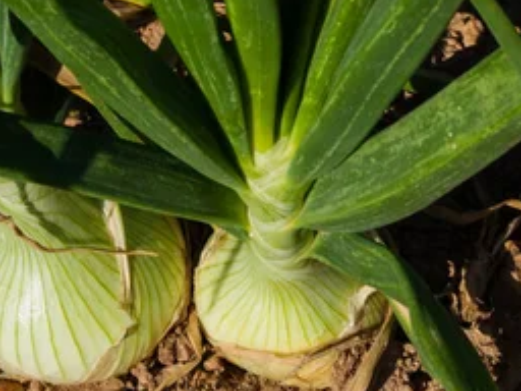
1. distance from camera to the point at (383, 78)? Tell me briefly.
Approximately 69.1 cm.
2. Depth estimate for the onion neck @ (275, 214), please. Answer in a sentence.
Its depth is about 76.4 cm.
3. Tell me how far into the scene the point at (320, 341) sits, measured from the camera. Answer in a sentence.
The depth is 81.1 cm.
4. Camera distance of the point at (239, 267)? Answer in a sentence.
Its depth is about 82.2 cm.
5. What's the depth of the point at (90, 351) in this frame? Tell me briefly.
Looks like 82.8 cm.
